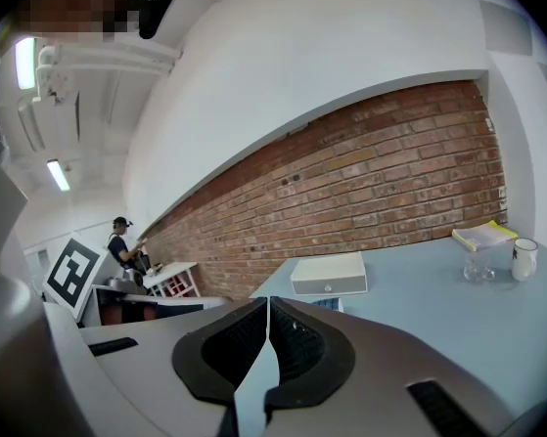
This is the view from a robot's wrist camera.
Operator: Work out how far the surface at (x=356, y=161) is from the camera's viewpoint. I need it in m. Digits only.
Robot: 0.599
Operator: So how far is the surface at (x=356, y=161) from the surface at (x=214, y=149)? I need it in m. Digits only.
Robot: 0.781
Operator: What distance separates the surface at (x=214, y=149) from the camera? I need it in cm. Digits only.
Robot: 83.1
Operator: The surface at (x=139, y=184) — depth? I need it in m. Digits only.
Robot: 1.854
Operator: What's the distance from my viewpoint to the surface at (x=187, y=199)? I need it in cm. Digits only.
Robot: 134.8
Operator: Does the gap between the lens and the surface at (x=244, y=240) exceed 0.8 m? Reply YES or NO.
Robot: YES.
